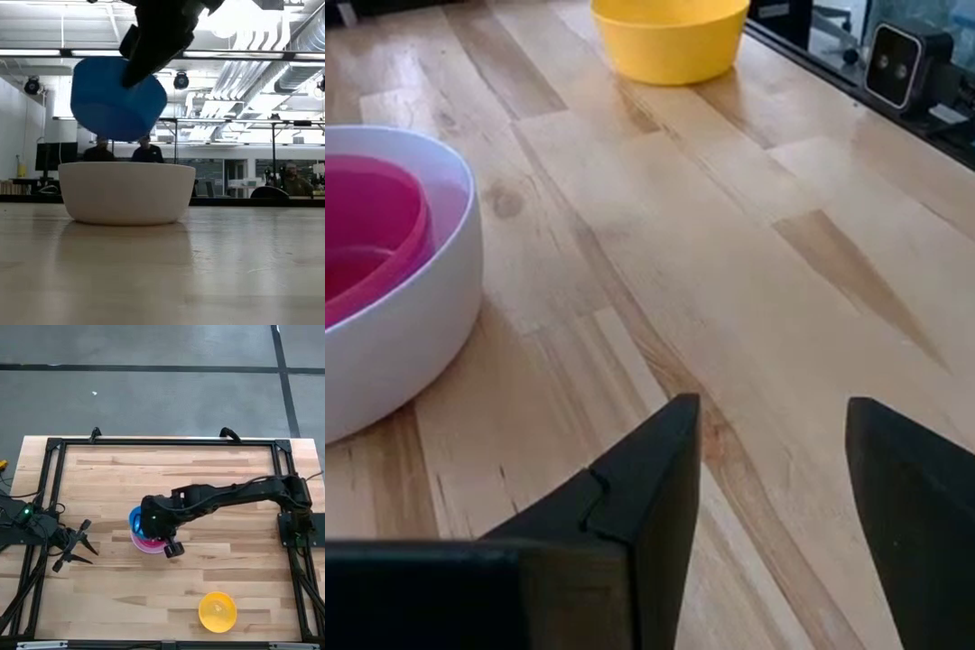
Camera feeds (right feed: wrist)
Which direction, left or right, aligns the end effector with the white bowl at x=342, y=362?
left
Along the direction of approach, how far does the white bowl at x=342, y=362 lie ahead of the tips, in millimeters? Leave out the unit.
77
